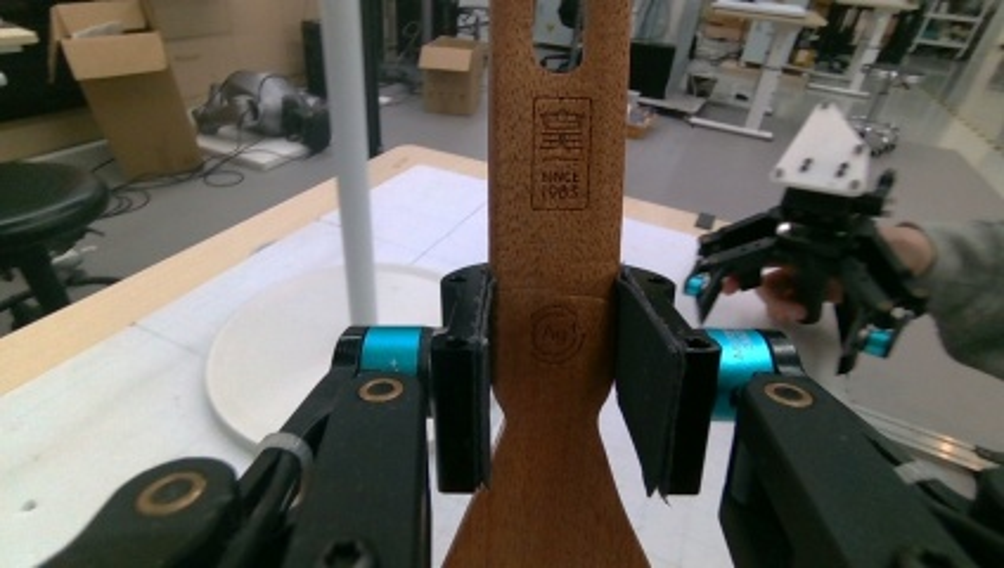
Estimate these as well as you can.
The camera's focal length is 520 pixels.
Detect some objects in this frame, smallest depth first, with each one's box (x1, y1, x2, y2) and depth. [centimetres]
1. white pole: [320, 0, 376, 324], 32.3 cm
2. white desk: [0, 147, 845, 568], 33.0 cm
3. white round plate: [206, 265, 440, 445], 34.6 cm
4. black stool: [0, 163, 114, 327], 91.0 cm
5. cardboard box: [50, 0, 201, 180], 171.2 cm
6. cardboard box: [419, 36, 485, 116], 285.4 cm
7. cardboard box: [625, 116, 656, 140], 291.0 cm
8. white desk: [689, 5, 826, 140], 297.7 cm
9. black stool: [850, 64, 923, 156], 303.6 cm
10. cardboard box: [701, 24, 746, 43], 380.0 cm
11. white desk: [807, 0, 919, 97], 448.2 cm

